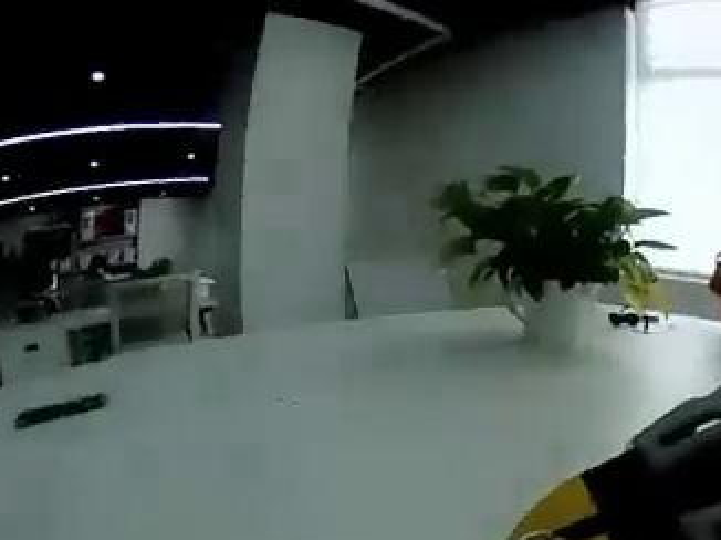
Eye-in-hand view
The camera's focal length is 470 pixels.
Input: What is the distance between the camera and pixel [450, 485]?
Output: 0.30 metres
Input: What is the distance between the camera and pixel [390, 231]?
Output: 3.63 metres
Input: What is the distance between the camera and pixel [496, 56]?
Output: 2.84 metres
Input: What is the distance between the camera and pixel [549, 32]?
Output: 2.51 metres
Input: What is the distance between the camera and pixel [251, 195]?
Output: 2.68 metres
